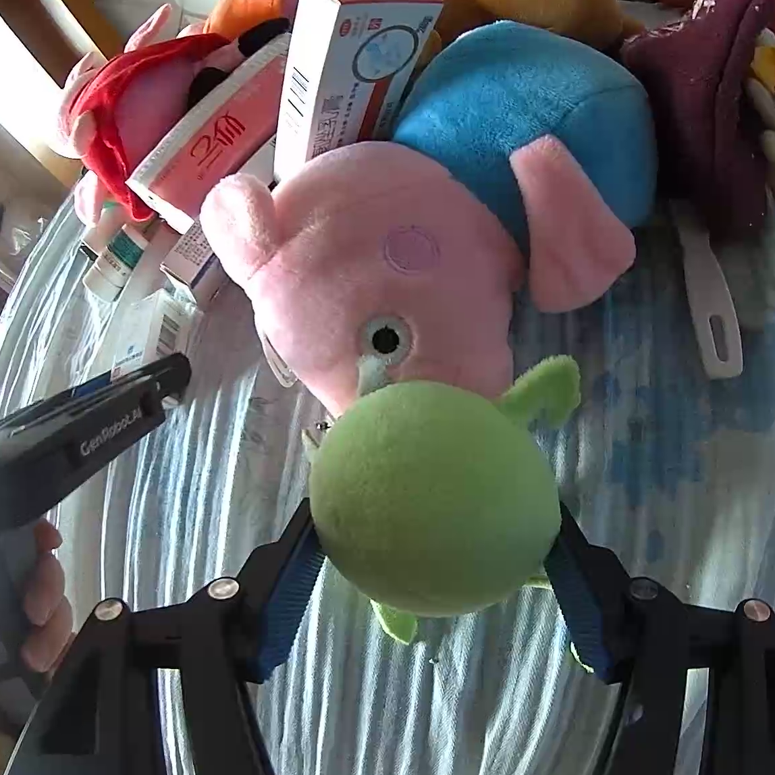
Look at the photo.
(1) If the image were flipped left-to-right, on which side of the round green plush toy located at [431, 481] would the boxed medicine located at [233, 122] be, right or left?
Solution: right
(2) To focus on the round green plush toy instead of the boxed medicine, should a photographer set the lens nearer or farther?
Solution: nearer
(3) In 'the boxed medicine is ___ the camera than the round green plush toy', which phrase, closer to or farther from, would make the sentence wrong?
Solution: closer to
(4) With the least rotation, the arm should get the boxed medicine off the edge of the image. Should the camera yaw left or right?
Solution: right
